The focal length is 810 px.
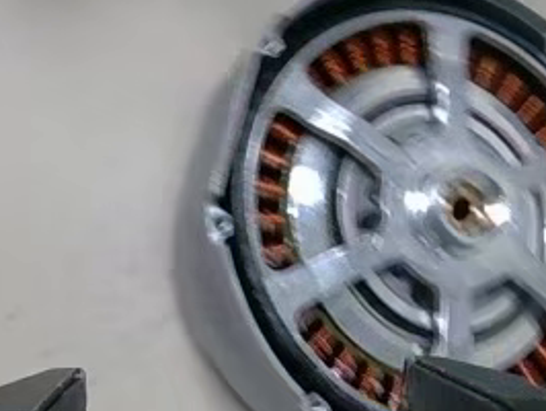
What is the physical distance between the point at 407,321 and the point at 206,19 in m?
0.075

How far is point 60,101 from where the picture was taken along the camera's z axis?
0.515 feet

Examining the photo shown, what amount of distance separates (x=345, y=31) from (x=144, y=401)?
0.079m

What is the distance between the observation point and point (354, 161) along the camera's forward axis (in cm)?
15.4

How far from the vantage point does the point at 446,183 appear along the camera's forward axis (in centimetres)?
15.8

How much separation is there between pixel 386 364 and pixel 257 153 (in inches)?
1.75

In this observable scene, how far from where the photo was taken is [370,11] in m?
0.161

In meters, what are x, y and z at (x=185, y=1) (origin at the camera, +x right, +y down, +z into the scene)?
(-0.019, -0.042, 0.173)

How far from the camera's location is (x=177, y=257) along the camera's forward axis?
0.522 feet

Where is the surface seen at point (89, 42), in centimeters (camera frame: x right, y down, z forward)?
(-3.7, -3.3, 16.2)

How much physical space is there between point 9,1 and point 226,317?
0.076 meters

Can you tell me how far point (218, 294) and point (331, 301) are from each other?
2.0 centimetres

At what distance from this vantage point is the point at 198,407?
154 millimetres

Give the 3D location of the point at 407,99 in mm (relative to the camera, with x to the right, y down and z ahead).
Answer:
(25, -20, 163)

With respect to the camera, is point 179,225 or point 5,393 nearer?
point 5,393

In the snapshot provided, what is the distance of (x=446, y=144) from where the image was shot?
0.528 ft

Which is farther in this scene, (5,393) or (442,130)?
(442,130)

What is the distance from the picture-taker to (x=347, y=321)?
0.145 m

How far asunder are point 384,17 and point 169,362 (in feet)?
0.254

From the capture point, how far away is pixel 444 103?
16.3cm

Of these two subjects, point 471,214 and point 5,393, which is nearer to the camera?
point 5,393
